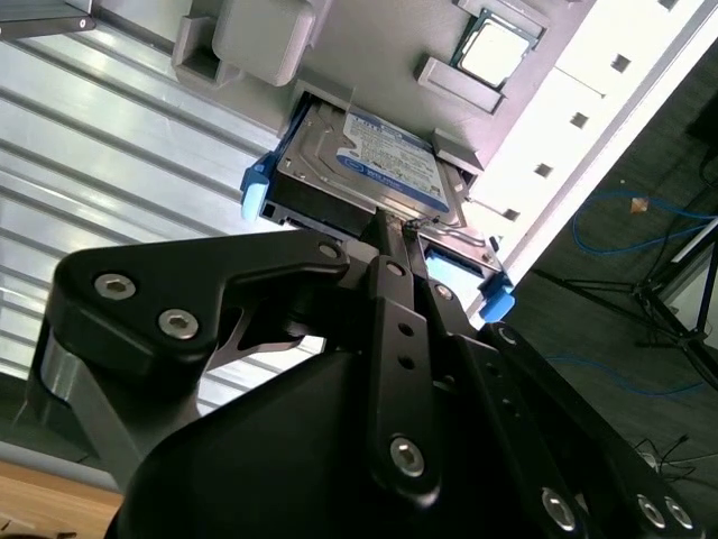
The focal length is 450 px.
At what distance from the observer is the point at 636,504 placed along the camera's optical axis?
3.07 inches

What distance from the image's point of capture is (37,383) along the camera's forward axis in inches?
3.14

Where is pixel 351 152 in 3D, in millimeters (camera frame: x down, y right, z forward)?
(-55, -3, 212)

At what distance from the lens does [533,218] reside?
33.9cm

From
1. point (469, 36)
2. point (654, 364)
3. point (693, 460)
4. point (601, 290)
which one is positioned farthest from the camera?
point (693, 460)

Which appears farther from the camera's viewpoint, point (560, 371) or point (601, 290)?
point (560, 371)

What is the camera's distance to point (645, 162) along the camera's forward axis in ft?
3.681

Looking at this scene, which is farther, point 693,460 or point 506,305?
point 693,460

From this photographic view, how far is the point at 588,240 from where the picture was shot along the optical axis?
4.079ft

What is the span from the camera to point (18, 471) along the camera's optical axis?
77.2 cm

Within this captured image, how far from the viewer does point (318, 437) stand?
68mm

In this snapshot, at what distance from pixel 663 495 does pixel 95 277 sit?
4.36 inches

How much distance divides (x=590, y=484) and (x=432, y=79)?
247 millimetres

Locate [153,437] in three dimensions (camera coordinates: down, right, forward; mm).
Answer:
(26, -31, 67)

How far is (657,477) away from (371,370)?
64 millimetres

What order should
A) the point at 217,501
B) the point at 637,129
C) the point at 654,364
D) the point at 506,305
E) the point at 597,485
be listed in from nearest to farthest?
1. the point at 217,501
2. the point at 597,485
3. the point at 506,305
4. the point at 637,129
5. the point at 654,364

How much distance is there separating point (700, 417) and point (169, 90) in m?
1.952

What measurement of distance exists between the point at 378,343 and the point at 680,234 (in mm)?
1427

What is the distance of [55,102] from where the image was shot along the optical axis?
30.6cm

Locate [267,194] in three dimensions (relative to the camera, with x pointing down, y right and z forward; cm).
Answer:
(-2.7, -3.4, 16.8)

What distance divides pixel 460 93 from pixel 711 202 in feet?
4.083

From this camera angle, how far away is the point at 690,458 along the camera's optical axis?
5.487 ft
